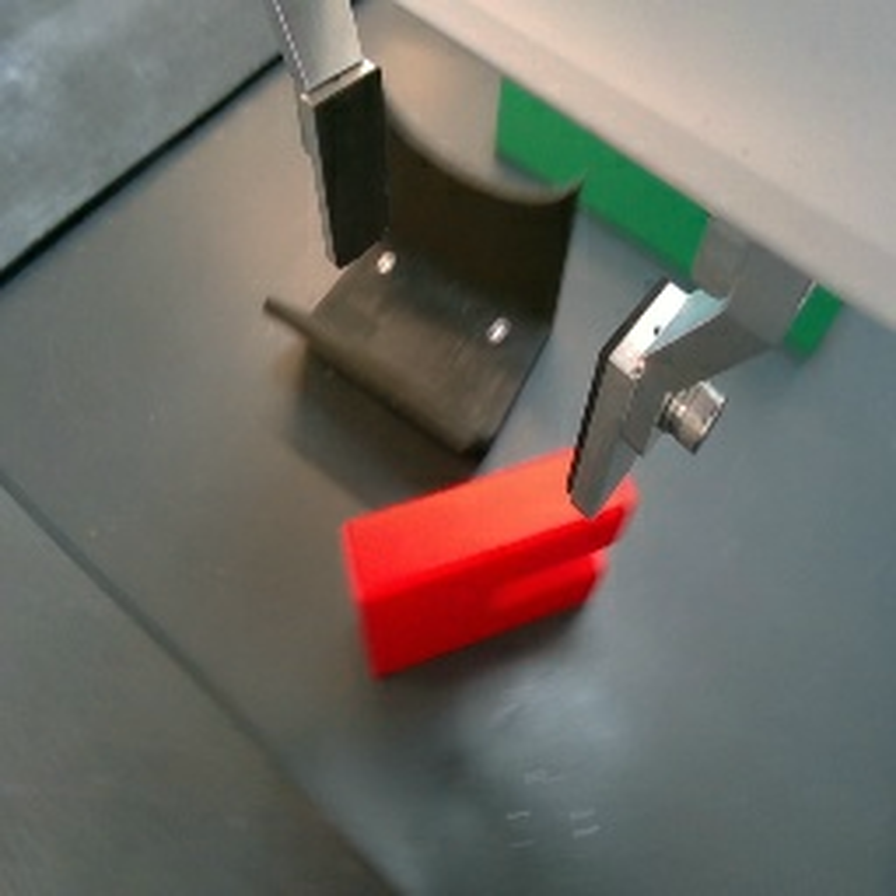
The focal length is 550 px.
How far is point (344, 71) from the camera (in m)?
0.139
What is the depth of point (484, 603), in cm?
21.0
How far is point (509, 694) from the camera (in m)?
0.228
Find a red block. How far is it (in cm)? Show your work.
Location: (435, 575)
Opposite edges: (353, 601), (633, 510)
Apparent size = √((633 - 353)² + (601 - 510)²) = 294 px
Real size ≈ 10.3 cm
Depth = focal length · real size / apparent size = 550 · 10.3 / 294 = 19.3 cm
